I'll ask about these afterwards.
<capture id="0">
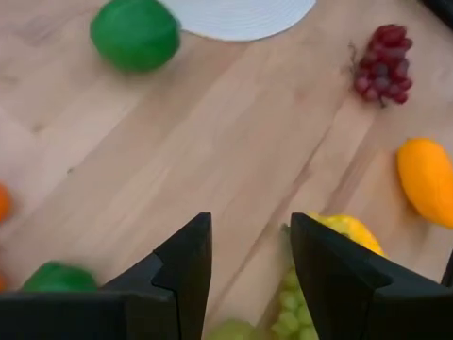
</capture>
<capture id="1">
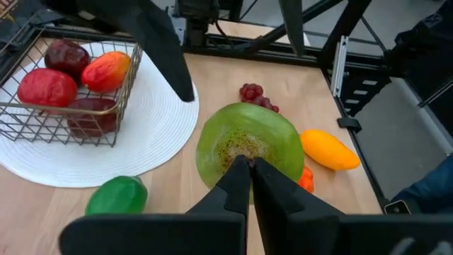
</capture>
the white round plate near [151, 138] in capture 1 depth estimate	42.5 centimeters.
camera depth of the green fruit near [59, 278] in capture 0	22.3 centimeters.
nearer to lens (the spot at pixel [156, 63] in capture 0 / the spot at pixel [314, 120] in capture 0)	The spot at pixel [156, 63] in capture 0.
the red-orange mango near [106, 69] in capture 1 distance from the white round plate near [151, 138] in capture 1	15.2 centimeters.
